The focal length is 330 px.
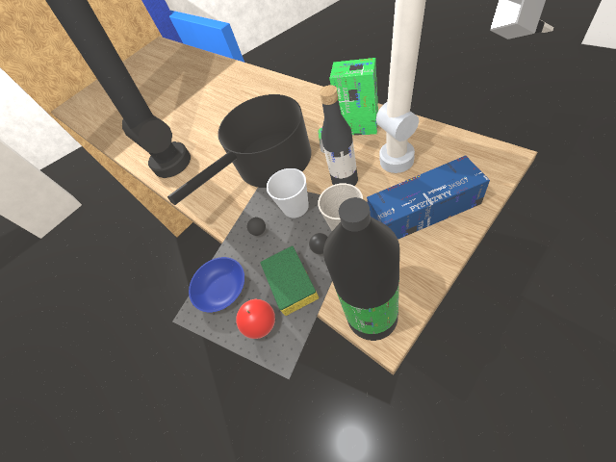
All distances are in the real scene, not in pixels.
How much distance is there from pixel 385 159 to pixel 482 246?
108.1cm

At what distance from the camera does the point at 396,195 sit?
23.98 inches

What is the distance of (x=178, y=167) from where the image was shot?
0.876 m

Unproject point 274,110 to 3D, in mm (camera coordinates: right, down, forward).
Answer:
(-84, -305, 829)

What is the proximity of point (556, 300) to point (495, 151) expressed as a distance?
100.8 centimetres

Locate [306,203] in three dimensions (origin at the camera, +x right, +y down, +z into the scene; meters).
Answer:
(-0.003, -0.059, 0.706)

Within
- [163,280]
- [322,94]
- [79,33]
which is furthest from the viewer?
[163,280]

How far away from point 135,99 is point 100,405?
4.852ft

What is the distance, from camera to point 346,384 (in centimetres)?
135.4

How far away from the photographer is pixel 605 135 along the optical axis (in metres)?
1.727

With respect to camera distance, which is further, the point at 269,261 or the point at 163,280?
the point at 163,280

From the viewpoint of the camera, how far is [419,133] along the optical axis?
78.0cm

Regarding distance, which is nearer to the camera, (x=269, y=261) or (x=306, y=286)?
(x=306, y=286)

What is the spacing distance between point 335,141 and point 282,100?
25.5 cm

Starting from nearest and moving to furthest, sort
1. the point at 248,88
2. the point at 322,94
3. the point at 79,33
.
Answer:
1. the point at 322,94
2. the point at 79,33
3. the point at 248,88

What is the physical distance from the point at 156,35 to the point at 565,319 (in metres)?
2.055

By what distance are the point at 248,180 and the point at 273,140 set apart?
156 mm

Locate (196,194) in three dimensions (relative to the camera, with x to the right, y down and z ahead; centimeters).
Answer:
(-28.1, -9.1, 83.2)

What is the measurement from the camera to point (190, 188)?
0.651 m

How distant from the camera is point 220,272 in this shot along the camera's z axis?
0.682 m

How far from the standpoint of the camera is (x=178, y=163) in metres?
0.869

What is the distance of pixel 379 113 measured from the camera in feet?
2.137

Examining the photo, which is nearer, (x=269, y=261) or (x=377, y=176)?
(x=269, y=261)
